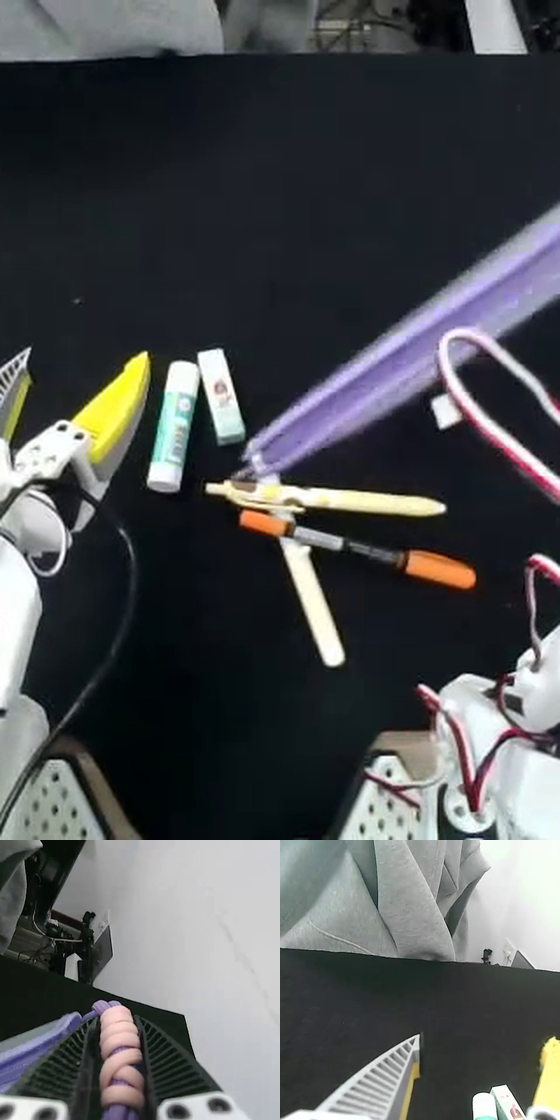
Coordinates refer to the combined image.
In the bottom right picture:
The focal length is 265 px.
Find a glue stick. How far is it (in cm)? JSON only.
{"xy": [482, 1108], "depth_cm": 21.7}
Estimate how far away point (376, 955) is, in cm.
43.1
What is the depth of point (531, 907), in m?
1.208
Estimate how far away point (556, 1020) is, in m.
0.373
